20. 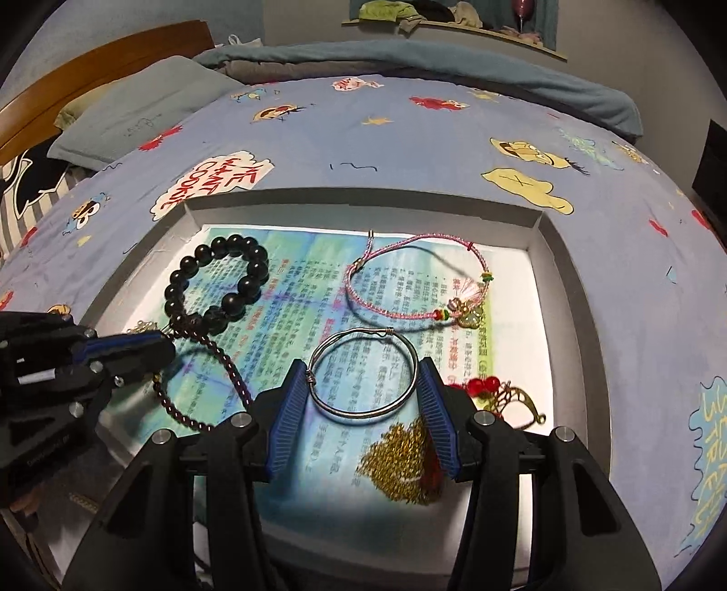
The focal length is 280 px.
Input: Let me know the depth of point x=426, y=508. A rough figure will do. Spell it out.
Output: Eight centimetres.
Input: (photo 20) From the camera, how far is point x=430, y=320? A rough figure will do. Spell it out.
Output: Fourteen centimetres.
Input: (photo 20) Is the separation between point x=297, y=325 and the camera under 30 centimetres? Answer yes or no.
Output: Yes.
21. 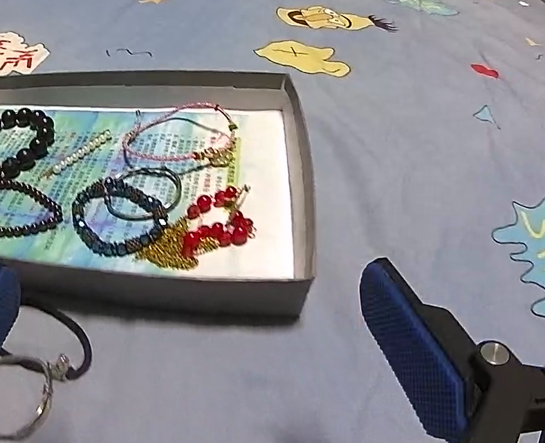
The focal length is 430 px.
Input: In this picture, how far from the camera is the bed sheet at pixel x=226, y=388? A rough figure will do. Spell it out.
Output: Eighteen centimetres.
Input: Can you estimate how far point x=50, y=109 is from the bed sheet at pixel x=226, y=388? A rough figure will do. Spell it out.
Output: Twenty-eight centimetres.
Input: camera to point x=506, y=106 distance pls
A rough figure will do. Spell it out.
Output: Thirty-nine centimetres.
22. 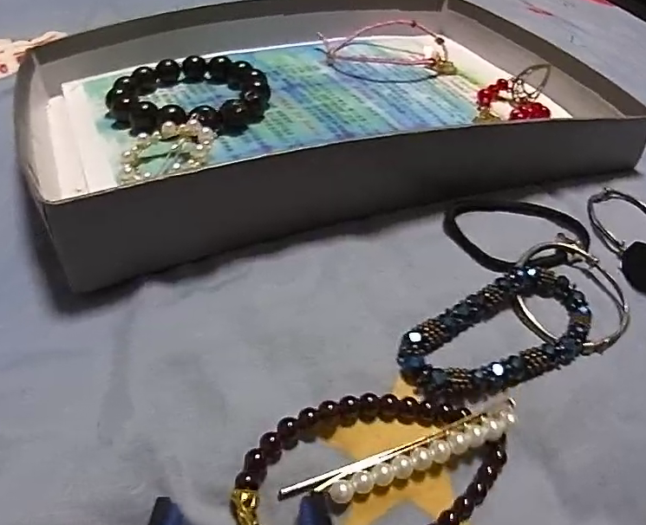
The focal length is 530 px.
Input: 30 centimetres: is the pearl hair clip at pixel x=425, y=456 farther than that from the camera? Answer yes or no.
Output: No.
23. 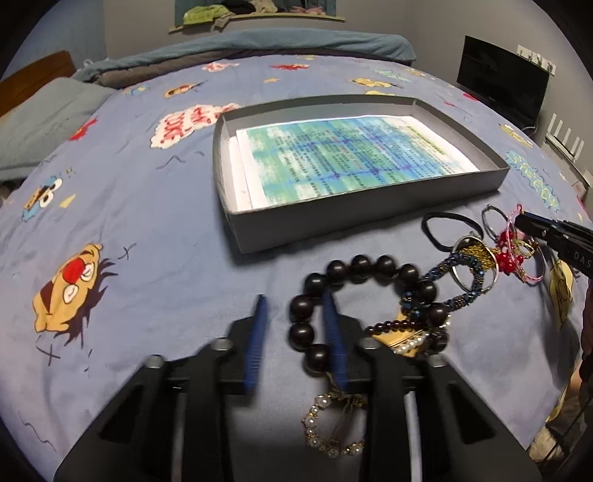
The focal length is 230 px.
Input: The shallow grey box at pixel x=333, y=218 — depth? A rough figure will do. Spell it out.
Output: Fourteen centimetres.
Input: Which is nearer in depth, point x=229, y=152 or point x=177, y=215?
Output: Point x=177, y=215.
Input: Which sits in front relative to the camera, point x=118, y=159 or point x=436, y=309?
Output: Point x=436, y=309.
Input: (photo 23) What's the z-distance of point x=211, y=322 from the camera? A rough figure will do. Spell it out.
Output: Eleven centimetres.
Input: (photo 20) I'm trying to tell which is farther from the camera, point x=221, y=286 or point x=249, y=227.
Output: Point x=249, y=227.
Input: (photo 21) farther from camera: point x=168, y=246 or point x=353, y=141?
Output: Point x=353, y=141.
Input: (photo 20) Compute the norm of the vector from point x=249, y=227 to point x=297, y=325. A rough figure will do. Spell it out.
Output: Eleven centimetres.
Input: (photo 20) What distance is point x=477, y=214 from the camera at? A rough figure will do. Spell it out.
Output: Sixteen centimetres.
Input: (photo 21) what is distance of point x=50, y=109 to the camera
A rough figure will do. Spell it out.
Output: Thirty-two centimetres.
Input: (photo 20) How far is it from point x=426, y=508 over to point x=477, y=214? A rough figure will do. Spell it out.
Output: Sixteen centimetres.
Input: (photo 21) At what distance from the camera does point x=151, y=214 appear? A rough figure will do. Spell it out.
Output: Twenty-five centimetres.
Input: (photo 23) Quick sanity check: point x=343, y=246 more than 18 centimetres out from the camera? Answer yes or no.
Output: No.
